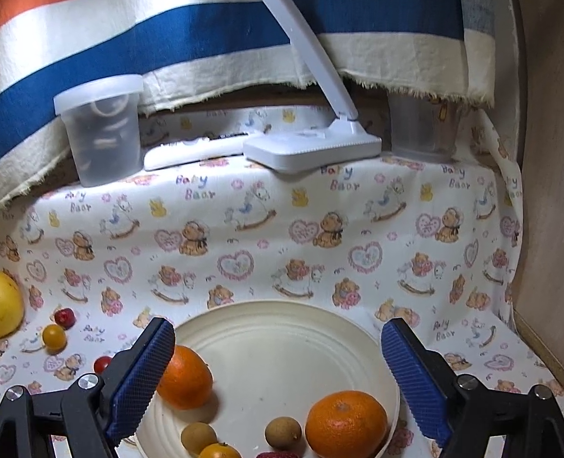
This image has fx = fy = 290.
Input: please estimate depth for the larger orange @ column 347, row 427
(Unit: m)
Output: ~0.133 m
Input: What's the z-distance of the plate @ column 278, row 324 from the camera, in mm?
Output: ~263 mm
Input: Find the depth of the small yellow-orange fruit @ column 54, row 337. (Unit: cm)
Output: ~22.2 cm
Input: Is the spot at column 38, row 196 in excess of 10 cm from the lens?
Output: yes
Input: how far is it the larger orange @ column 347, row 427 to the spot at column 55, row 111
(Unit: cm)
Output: ~39.0 cm
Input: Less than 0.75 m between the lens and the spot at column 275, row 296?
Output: yes
